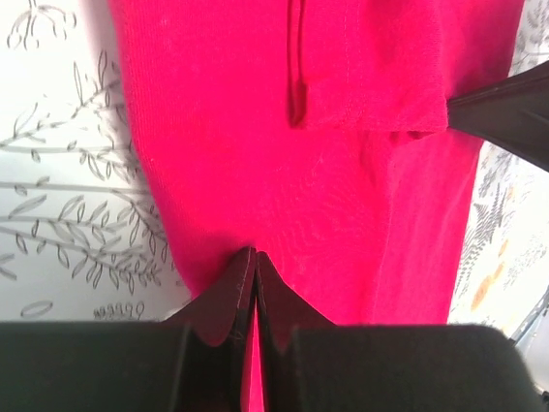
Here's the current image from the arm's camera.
nearer the camera? point (406, 203) or point (228, 332) Answer: Point (228, 332)
Work out how far point (40, 242) is from the camera's viewpoint. Round it. Answer: 10 centimeters
How much more depth does point (389, 294) have than point (424, 89)? Round it. Answer: 8 centimeters
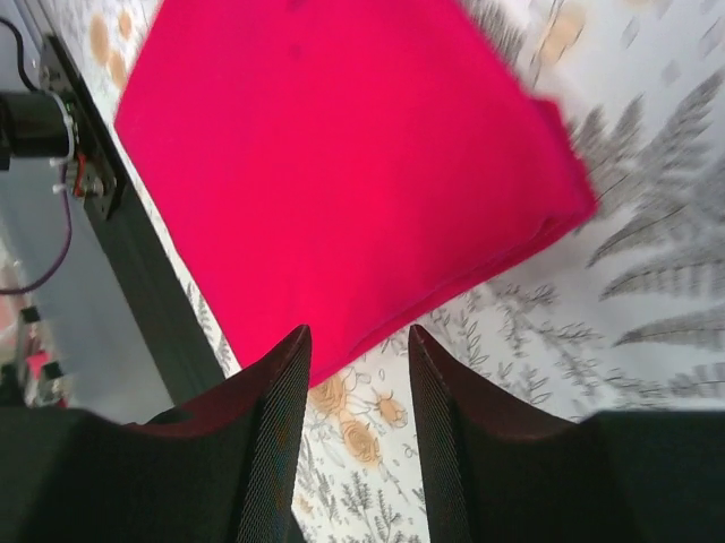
nearer the camera? point (307, 113) or point (50, 337) Answer: Point (307, 113)
Work out how far point (333, 63) is from the camera's viewpoint. Round it. Answer: 19 centimeters
How much more depth does point (199, 184) have than point (229, 31)? Round it. Answer: 4 centimeters
